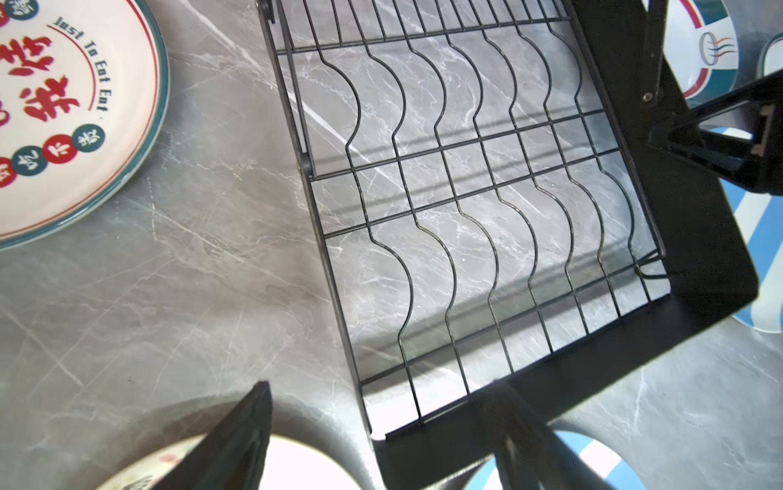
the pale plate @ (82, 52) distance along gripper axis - 0.161 m.
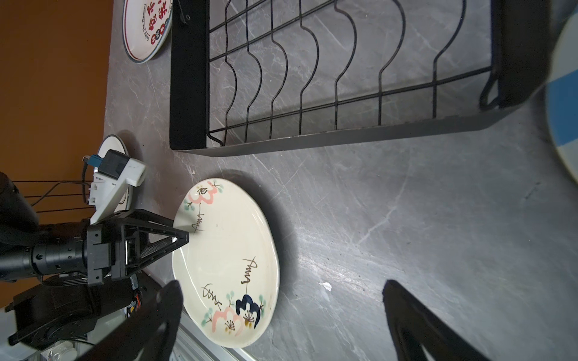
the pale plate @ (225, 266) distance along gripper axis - 0.136 m.
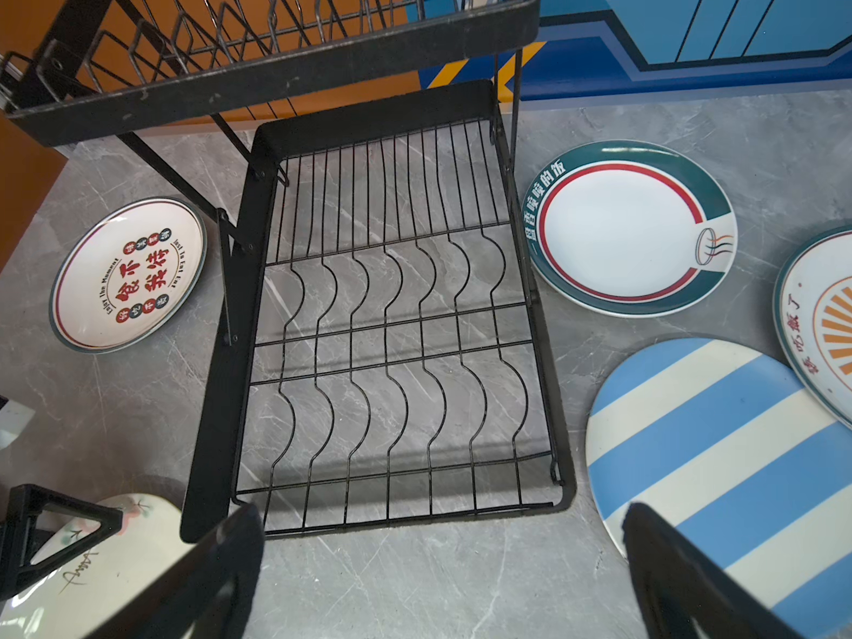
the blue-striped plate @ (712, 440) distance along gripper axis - 0.158 m.
